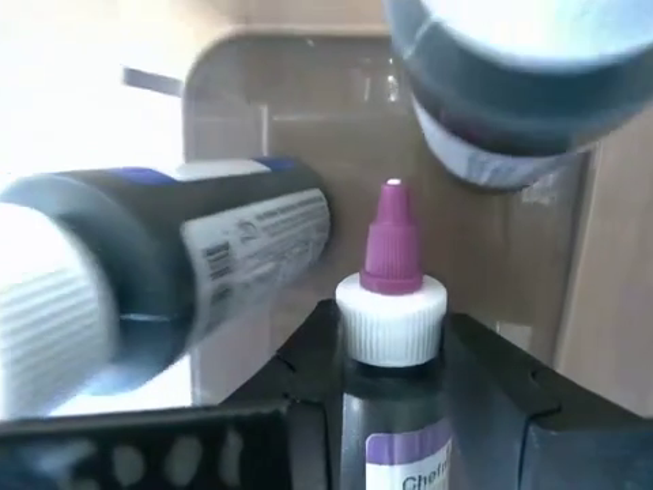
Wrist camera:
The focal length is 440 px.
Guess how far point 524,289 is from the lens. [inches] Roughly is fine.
Approx. 5 in
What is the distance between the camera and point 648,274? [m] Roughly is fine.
Approx. 0.11 m
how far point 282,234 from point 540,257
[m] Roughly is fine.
Approx. 0.07 m
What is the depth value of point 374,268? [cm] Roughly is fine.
Approx. 10 cm
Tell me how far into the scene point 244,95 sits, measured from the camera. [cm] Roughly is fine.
Approx. 14 cm
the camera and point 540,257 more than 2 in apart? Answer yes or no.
Yes
